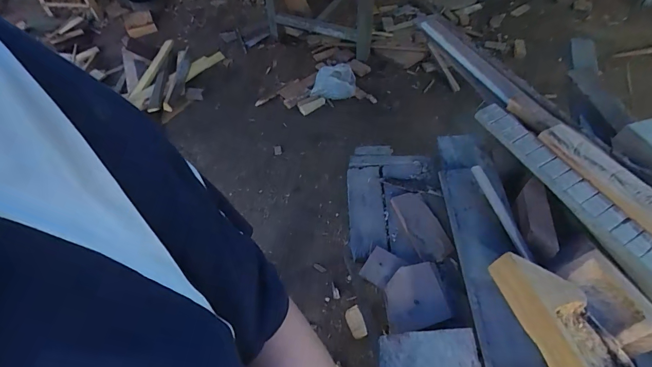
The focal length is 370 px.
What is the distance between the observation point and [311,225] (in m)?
1.346

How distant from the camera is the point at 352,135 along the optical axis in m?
1.587

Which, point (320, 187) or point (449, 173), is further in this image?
point (320, 187)

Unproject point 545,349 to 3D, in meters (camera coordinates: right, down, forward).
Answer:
(0.244, 0.184, 0.409)

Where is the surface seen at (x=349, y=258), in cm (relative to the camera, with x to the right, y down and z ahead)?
(7.7, 24.9, 121.8)

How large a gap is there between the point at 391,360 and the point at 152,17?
2.462 meters

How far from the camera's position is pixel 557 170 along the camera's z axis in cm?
51.0

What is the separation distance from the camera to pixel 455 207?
0.551m

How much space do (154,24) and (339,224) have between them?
1812 mm

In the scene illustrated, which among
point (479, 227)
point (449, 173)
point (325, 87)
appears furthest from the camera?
point (325, 87)

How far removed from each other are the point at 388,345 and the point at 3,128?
42.4 cm

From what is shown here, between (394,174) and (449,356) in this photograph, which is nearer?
(449,356)

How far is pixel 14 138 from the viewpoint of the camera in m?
0.143

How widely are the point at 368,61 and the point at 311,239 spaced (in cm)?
115.6

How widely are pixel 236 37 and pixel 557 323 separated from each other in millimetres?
2113

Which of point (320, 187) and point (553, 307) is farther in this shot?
point (320, 187)

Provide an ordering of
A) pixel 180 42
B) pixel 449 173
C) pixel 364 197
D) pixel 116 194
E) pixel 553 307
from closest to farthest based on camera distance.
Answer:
pixel 116 194, pixel 553 307, pixel 449 173, pixel 364 197, pixel 180 42

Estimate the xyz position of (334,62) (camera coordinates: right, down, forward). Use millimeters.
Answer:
(43, -618, 1890)

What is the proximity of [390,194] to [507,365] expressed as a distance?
0.316 meters

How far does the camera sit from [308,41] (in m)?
2.170

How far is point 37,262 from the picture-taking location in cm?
13.6

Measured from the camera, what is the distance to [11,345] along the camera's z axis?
0.415ft

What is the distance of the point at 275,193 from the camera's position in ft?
4.731
